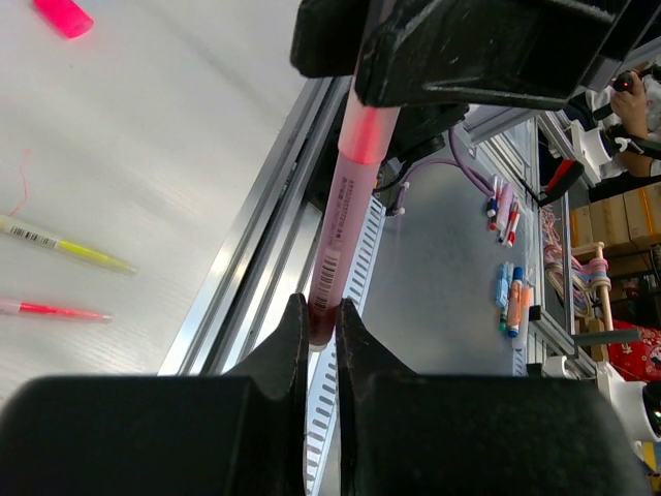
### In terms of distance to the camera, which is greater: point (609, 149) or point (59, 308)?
Point (609, 149).

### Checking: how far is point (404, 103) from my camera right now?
7.6 centimetres.

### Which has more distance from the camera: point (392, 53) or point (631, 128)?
Point (631, 128).

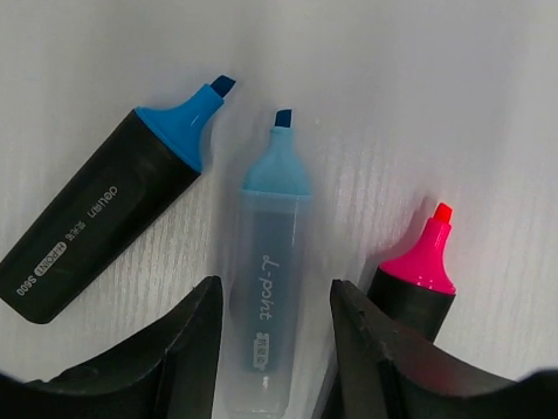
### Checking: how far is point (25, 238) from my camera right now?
14.0 centimetres.

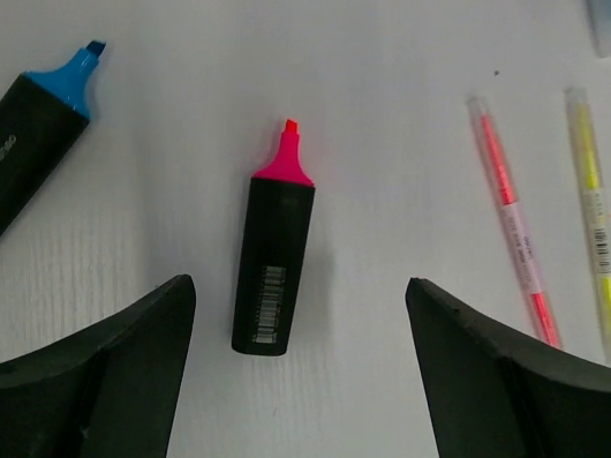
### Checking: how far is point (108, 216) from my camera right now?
17.9 centimetres.

